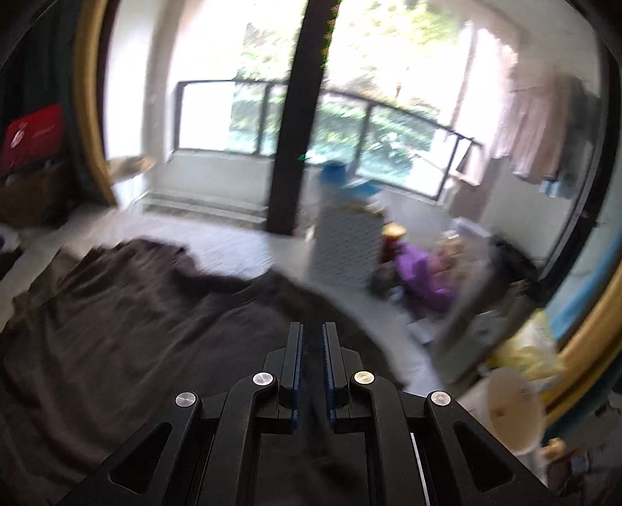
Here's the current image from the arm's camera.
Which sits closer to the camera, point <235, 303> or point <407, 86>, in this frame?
Point <235, 303>

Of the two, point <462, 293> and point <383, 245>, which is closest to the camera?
Point <462, 293>

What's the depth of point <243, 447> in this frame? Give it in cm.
4.3cm

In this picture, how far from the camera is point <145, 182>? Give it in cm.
170.5cm

